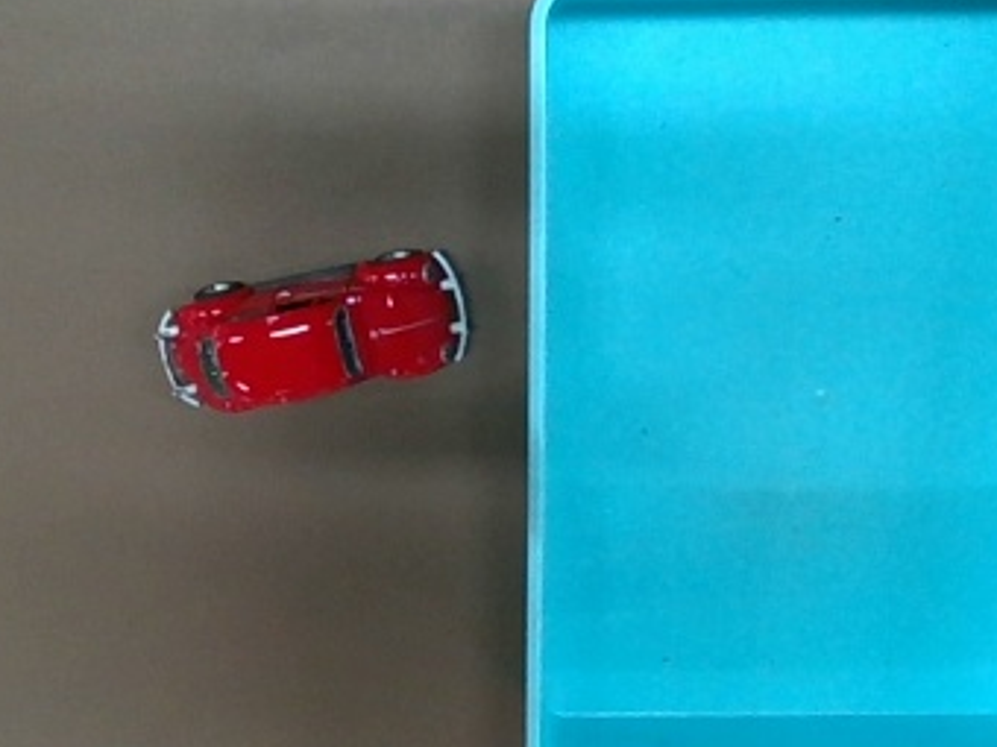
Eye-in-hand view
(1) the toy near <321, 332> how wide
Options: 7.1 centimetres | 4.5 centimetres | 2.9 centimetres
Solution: 4.5 centimetres
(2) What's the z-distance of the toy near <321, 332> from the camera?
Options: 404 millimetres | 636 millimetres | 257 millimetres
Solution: 404 millimetres
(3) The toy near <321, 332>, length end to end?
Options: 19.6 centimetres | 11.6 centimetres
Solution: 11.6 centimetres
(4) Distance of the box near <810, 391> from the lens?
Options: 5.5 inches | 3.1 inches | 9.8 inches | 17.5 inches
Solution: 17.5 inches
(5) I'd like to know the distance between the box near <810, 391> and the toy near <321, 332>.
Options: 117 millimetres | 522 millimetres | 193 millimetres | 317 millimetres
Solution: 193 millimetres
